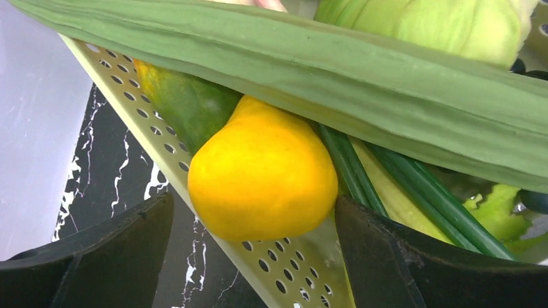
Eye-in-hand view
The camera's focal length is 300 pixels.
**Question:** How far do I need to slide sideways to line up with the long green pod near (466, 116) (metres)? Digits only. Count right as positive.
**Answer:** +0.069

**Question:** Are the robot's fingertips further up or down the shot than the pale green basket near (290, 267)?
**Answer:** up

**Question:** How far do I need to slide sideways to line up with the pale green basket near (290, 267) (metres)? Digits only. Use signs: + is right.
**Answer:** +0.023

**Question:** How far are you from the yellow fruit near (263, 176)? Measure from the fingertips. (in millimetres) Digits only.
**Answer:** 32

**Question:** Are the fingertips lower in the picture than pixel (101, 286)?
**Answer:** no

